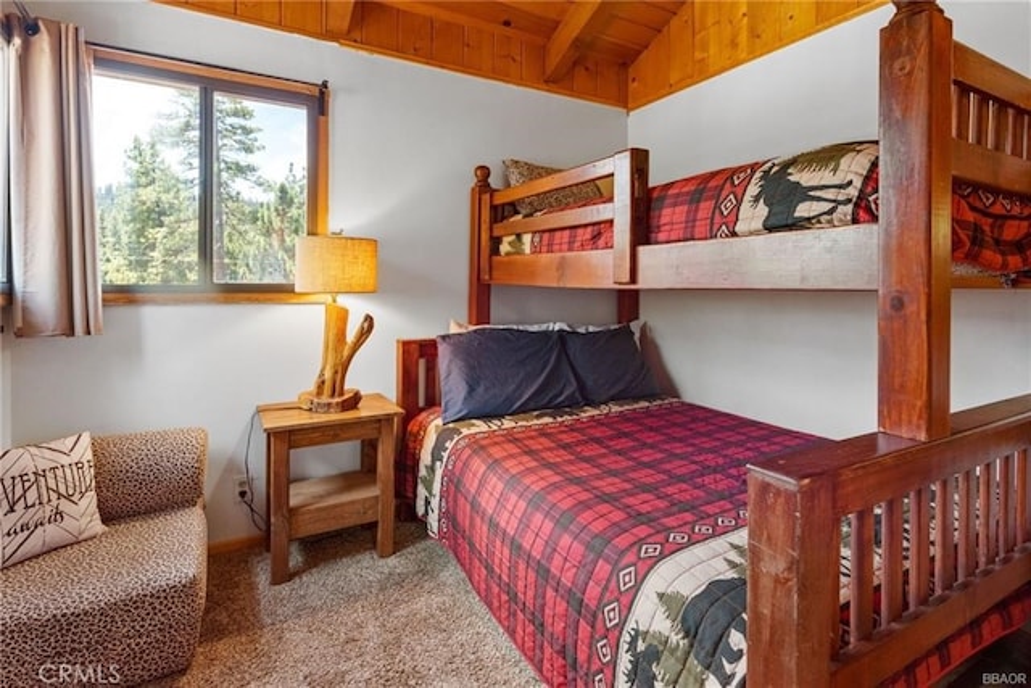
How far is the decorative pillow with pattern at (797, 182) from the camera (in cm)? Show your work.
Edges: (736, 233), (877, 144)
Real size ≈ 39.9 cm
Size in the image = √((877 - 736)² + (233 - 144)²) = 167 px
Focal length ≈ 530 px
Distance from the camera = focal length × real size / size in the image = 530 × 39.9 / 167 = 126.6 cm
